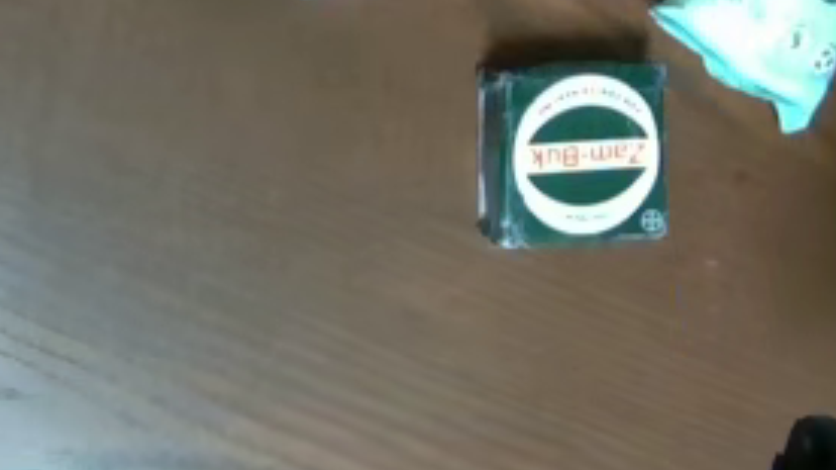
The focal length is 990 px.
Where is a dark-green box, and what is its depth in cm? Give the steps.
Pixel: (573, 113)
Opposite edges: (480, 158), (661, 150)
Span in pixels = √((661 − 480)² + (158 − 150)²) = 181 px
Actual span ≈ 6.5 cm
Distance = focal length × actual span / span in pixels = 990 × 6.5 / 181 = 35.6 cm
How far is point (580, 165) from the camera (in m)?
0.342
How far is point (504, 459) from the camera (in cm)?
37.2
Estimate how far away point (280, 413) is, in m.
0.355
